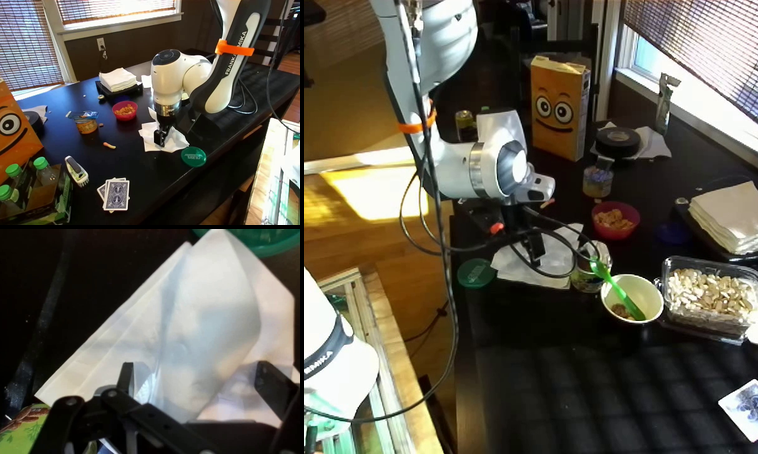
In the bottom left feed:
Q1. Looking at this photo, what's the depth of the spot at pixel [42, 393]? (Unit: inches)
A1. 7.9 in

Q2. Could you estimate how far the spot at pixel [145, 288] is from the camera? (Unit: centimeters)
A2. 15.7 cm

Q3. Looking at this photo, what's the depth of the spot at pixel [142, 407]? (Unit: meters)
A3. 0.095 m

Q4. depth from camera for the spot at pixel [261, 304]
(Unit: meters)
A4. 0.146 m

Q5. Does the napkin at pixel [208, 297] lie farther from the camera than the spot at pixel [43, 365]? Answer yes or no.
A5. no

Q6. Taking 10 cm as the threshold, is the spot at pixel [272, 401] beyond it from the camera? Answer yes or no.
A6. yes

